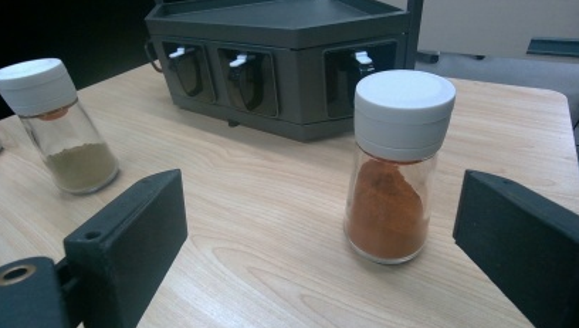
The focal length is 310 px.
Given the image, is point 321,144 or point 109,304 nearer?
point 109,304

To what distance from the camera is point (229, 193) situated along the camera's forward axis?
1.039 feet

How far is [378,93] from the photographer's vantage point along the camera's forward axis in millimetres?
173

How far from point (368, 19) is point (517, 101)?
264 mm

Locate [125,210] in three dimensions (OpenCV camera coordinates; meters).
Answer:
(-0.037, 0.011, 0.069)

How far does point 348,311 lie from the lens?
0.205 metres

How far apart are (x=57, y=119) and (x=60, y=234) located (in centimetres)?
10.8

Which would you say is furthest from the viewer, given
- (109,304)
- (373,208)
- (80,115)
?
(80,115)

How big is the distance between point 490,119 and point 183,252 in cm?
38.3

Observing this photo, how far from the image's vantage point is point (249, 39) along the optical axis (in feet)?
1.090

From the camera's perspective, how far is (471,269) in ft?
0.720

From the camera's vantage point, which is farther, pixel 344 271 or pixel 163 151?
pixel 163 151

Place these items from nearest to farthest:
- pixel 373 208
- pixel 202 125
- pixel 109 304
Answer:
pixel 109 304
pixel 373 208
pixel 202 125

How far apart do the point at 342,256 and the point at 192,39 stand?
31.0 centimetres

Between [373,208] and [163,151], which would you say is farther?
[163,151]

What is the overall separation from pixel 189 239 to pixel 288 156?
14.5 centimetres

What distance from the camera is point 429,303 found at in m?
0.204

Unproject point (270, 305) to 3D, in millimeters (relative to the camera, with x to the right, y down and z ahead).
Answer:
(-13, 98, 214)

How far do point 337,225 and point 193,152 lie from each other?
21.2cm

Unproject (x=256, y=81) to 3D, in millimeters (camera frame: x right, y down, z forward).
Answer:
(-38, -94, 352)

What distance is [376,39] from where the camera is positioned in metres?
0.311

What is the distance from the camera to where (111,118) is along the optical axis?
492 mm

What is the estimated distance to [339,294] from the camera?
0.706 ft
